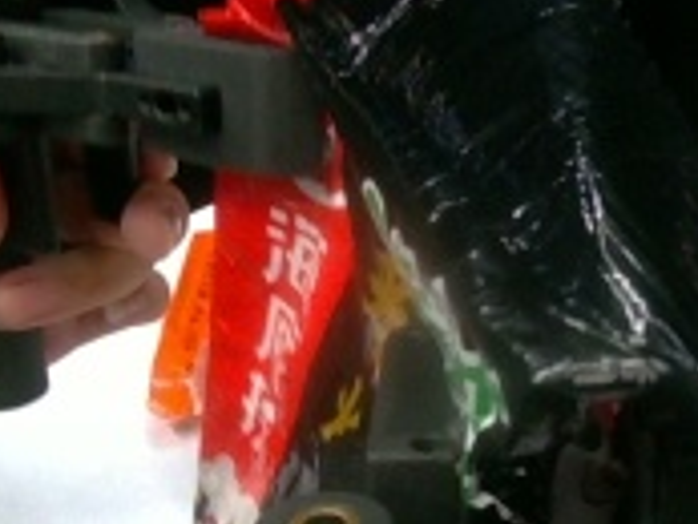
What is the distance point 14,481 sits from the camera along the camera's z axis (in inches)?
17.23

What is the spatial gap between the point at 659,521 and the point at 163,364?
1.316 feet

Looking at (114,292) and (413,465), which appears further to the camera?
(114,292)

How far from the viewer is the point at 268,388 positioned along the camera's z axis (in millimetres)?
196

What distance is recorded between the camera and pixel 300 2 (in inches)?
5.25

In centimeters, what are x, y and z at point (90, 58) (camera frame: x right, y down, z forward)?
(-4.8, -3.8, 17.6)

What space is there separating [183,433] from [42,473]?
0.231 feet

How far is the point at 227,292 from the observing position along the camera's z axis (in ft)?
0.678

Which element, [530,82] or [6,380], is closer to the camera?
[530,82]

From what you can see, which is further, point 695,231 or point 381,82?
point 381,82

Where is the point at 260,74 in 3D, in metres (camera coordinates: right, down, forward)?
(-0.015, -0.033, 0.162)

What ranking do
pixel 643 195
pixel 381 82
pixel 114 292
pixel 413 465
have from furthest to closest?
pixel 114 292 > pixel 381 82 > pixel 643 195 > pixel 413 465

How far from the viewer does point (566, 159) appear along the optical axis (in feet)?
0.324

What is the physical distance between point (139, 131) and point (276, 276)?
0.128ft

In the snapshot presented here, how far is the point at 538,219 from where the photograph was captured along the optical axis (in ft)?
0.285

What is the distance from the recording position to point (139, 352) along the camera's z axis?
50.9 cm

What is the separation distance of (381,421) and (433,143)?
41 mm

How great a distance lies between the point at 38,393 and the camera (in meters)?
0.258

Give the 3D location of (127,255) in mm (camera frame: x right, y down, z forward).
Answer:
(-56, -1, 235)

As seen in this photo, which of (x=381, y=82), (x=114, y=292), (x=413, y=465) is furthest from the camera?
(x=114, y=292)

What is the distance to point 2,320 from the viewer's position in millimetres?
230

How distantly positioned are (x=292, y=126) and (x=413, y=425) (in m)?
0.094

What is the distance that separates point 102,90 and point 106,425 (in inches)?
12.52
